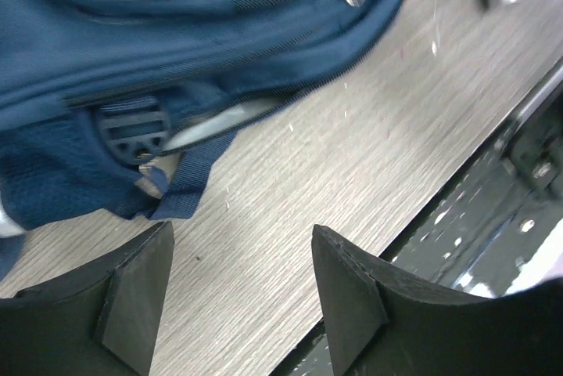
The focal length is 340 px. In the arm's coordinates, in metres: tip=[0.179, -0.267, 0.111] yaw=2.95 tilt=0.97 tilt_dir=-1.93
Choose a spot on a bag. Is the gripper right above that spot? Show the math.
Bag: at (75, 90)
Spot straight below the gripper: (208, 224)
Error right in the picture ≈ -0.069 m
Error up in the picture ≈ 0.057 m
Picture right, in the arm's axes = (cos(yaw), sin(yaw)) = (cos(2.95), sin(2.95)) = (-0.982, 0.190)
Picture up, in the arm's axes = (-sin(yaw), cos(yaw)) = (-0.190, -0.982)
Move = error right × picture right + error up × picture up = -0.069 × (-0.982, 0.190) + 0.057 × (-0.190, -0.982) = (0.057, -0.069) m
Target = tip + move = (0.179, -0.267) + (0.057, -0.069) = (0.236, -0.336) m
Distance to move = √(0.057² + (-0.069)²) = 0.089 m
Lined up (within 0.02 m)? 0.089 ≥ 0.02, so no
